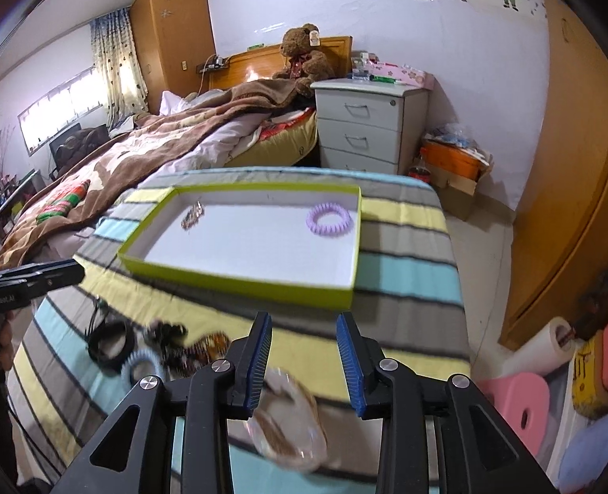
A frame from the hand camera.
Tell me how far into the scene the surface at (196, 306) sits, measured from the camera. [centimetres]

21.3 centimetres.

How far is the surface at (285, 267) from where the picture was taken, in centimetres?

24.0 centimetres.

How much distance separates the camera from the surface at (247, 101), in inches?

36.1 inches.

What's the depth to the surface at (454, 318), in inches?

7.0 inches.

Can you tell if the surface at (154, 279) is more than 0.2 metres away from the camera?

Yes.

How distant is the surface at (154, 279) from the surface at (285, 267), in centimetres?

15.5 centimetres.

